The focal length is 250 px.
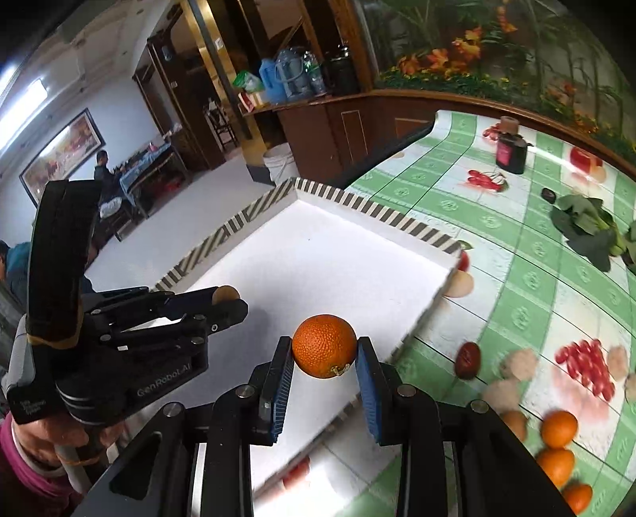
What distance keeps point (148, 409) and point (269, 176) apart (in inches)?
86.90

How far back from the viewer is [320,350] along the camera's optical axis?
105 millimetres

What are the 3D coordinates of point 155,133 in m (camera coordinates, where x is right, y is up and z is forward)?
(-3.015, 2.750, 3.104)

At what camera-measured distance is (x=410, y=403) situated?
6.9 centimetres

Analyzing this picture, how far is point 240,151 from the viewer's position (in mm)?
3336

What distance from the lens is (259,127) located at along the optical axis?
1641 mm

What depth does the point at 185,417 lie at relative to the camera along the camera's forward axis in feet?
0.211

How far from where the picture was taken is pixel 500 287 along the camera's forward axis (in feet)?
0.598

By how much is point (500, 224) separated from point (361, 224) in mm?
170

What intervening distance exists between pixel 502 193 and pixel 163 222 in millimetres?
3142

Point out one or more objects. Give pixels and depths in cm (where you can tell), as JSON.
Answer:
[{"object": "dark red fruit", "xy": [468, 359], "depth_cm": 14.3}, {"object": "green checked cloth", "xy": [529, 286], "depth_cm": 17.1}, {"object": "magenta sleeve", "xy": [24, 477]}, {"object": "dark jar", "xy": [511, 153], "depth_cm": 26.0}]

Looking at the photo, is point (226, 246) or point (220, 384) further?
point (226, 246)

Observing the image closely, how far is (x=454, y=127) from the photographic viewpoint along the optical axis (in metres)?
0.392

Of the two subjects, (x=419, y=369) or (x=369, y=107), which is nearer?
(x=419, y=369)

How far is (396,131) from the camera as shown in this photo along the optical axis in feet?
3.651

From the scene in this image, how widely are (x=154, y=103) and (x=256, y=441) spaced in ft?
16.558

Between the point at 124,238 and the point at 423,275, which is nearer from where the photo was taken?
the point at 423,275

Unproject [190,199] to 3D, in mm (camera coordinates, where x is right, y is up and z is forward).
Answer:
(-1606, 1033, 2614)
